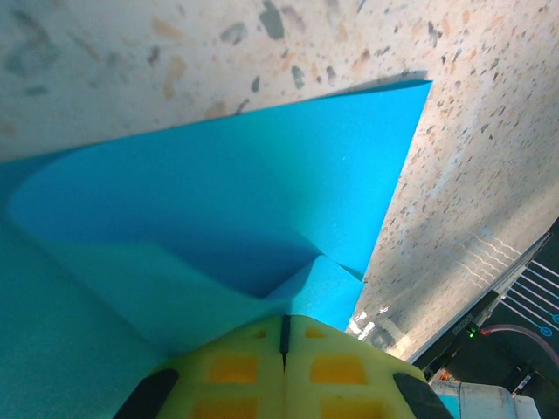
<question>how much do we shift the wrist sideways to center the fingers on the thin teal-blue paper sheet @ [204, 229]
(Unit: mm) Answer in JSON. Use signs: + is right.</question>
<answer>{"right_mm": -13}</answer>
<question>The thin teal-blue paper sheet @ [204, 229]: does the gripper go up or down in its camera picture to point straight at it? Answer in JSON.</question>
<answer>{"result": "up"}</answer>
